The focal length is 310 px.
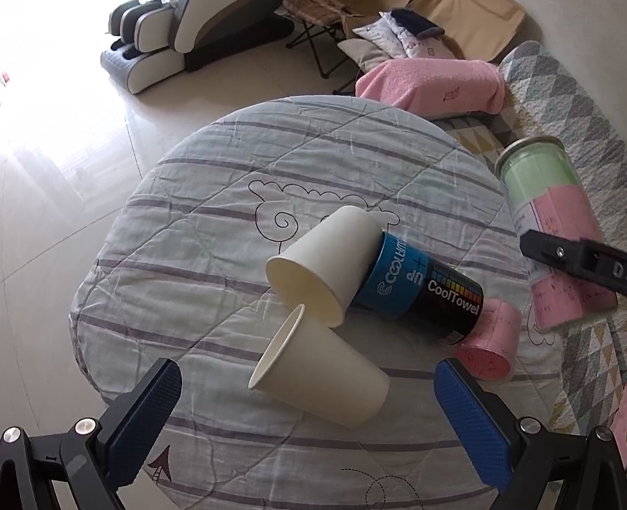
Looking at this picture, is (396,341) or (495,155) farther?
(495,155)

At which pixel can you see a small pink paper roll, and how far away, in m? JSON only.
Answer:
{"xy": [492, 348], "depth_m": 0.218}

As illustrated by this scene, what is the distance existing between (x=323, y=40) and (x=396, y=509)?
2126 millimetres

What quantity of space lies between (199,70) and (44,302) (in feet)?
4.555

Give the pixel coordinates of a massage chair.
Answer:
(193, 15)

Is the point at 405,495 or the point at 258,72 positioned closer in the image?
the point at 405,495

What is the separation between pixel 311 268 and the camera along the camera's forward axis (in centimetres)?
20.4

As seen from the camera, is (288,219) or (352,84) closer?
(288,219)

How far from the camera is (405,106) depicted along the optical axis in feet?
2.530

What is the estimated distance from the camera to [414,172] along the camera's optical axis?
0.355 meters

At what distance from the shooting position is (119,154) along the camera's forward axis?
111.9 cm

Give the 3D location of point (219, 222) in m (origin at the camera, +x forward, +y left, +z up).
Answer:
(0.280, 0.089, 0.032)

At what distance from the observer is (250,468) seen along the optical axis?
200mm

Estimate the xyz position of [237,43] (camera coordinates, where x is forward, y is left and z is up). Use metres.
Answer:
(1.417, 0.421, 1.227)

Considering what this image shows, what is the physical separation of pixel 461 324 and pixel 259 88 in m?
1.527

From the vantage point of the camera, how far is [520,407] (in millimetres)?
258

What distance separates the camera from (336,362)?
19.4 cm

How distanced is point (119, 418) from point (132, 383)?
0.182 metres

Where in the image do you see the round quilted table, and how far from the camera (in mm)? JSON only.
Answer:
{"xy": [223, 184], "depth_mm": 297}

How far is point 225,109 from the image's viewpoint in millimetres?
1299
